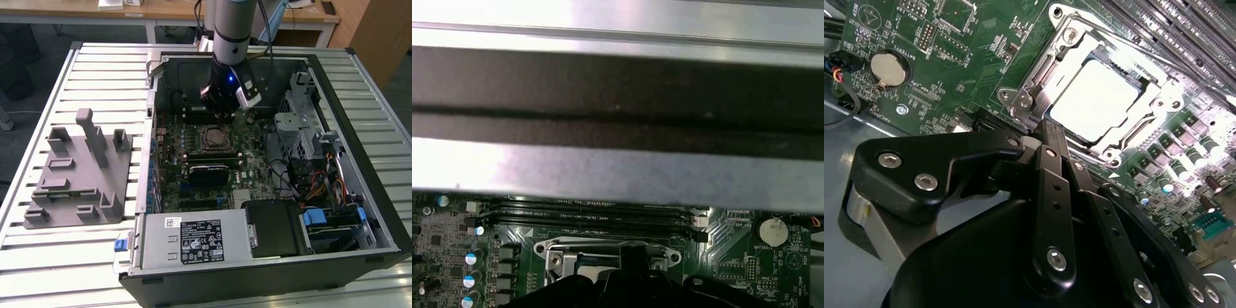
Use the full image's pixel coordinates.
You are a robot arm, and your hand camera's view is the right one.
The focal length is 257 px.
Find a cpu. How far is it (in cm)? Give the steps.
Position in the image: (1098, 96)
Edge pixels: (1075, 132), (1117, 73)
Size in the image = √((1117 − 1075)² + (132 − 73)²) = 72 px
Real size ≈ 4.3 cm
Distance from the camera = focal length × real size / size in the image = 257 × 4.3 / 72 = 15.3 cm
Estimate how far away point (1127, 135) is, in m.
0.17
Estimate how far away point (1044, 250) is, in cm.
6.3
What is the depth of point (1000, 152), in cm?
10.3
